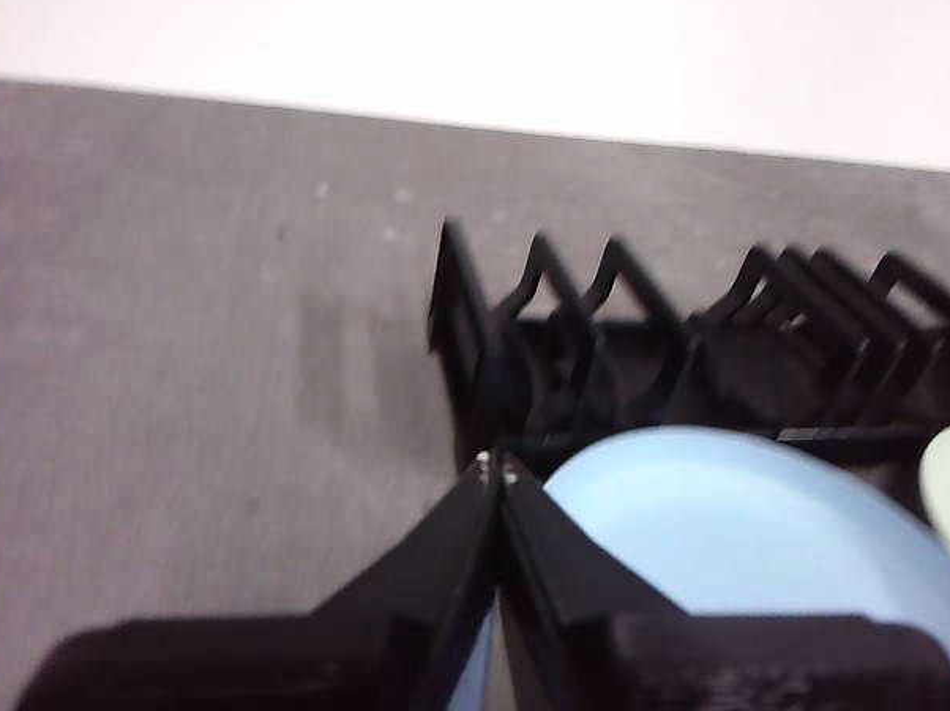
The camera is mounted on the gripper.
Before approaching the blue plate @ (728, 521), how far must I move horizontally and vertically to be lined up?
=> Right: 11.1 centimeters, down: 13.3 centimeters
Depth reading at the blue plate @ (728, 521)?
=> 34.4 centimeters
